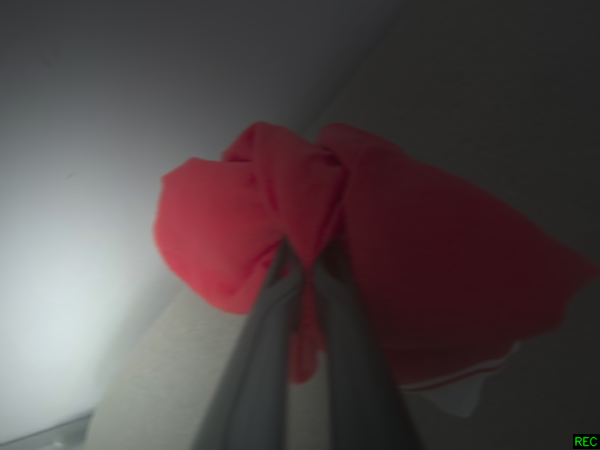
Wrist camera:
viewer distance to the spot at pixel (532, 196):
327 mm
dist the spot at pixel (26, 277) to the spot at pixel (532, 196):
655 mm
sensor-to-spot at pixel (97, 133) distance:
386 mm
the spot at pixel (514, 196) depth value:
332 mm
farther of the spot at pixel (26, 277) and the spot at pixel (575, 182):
The spot at pixel (26, 277)
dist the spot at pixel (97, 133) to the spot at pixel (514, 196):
504 mm
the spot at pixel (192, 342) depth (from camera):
435 mm
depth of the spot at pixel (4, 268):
407 mm
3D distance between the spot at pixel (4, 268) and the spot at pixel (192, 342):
258 mm
